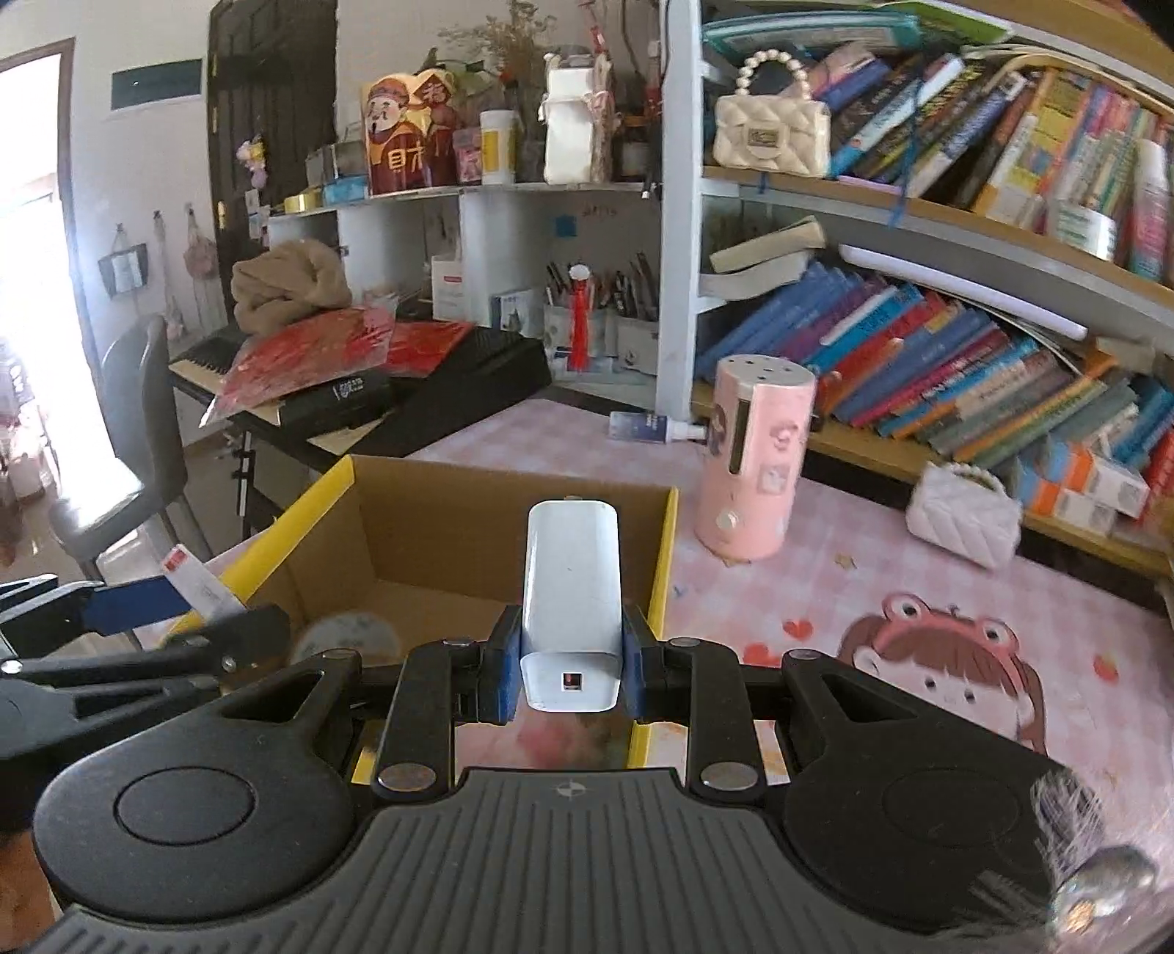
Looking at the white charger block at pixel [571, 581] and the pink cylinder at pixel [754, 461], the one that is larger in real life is the pink cylinder.
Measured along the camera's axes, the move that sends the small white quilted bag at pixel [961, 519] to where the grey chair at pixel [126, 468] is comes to 1.711 meters left, 0.090 meters up and 0.845 meters forward.
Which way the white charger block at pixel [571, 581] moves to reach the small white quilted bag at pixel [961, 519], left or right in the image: right.
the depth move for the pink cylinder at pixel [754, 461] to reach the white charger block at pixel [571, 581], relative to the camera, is closer
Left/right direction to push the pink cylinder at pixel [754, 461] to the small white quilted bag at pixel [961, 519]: right.
